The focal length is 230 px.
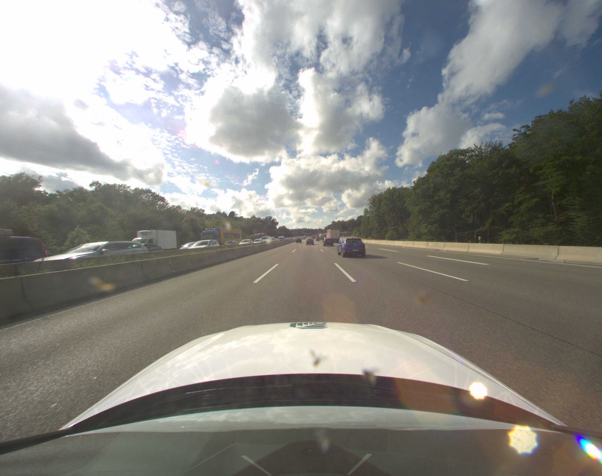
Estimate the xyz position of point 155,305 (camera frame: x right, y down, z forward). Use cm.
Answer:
(-359, 162, 539)

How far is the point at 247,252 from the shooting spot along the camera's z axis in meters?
22.7

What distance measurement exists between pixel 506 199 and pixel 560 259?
40699 millimetres

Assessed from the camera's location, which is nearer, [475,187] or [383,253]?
[383,253]

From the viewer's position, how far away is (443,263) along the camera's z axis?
12.4 meters

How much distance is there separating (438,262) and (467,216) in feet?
143

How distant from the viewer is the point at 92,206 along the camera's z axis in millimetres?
52830

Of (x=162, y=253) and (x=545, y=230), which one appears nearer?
(x=162, y=253)

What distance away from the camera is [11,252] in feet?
32.8

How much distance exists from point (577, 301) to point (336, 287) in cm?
534

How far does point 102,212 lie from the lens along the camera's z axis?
5154 cm

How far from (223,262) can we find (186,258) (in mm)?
3750

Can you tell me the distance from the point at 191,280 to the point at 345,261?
9.31 m

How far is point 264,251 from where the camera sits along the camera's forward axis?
27576mm

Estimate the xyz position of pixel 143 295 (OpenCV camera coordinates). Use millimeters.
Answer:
(-4596, 1645, 6396)

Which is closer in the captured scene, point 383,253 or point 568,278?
point 568,278

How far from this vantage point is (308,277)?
8738 millimetres

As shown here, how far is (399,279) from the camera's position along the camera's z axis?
7.94 metres

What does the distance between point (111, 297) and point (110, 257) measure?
11.1 feet

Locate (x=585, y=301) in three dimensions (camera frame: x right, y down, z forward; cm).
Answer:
(617, 141, 496)

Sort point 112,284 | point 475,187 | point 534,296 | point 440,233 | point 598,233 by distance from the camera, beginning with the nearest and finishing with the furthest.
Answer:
point 534,296 → point 112,284 → point 598,233 → point 475,187 → point 440,233

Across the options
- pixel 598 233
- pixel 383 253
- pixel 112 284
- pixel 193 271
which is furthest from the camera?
pixel 598 233

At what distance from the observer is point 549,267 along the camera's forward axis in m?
10.2
